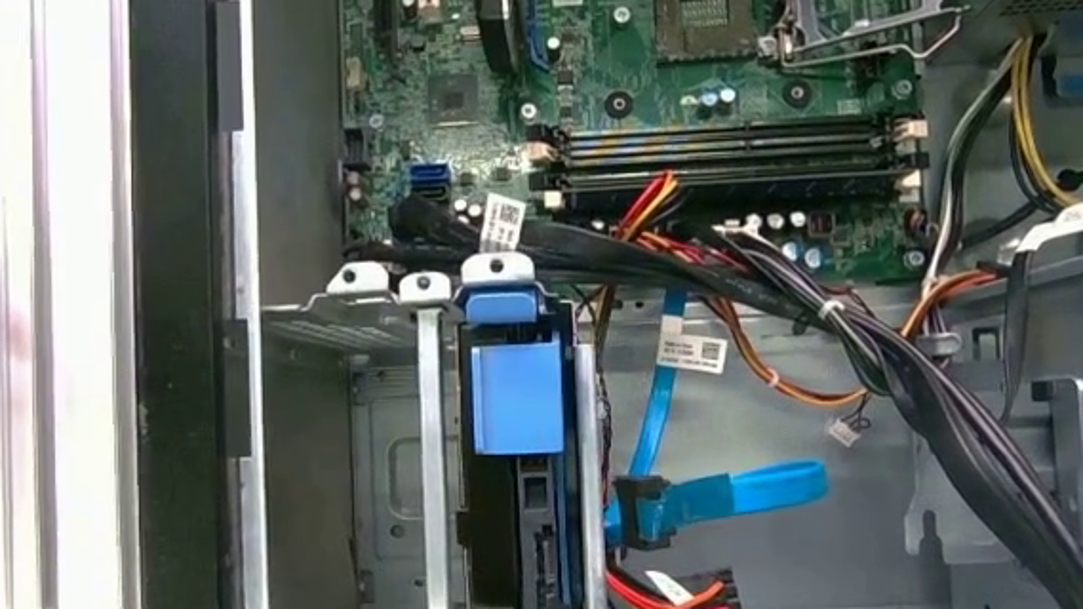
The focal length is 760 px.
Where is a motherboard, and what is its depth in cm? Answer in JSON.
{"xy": [547, 58], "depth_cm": 31.9}
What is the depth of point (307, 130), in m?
0.271
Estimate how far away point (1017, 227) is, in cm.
31.6
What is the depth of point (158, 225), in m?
0.170
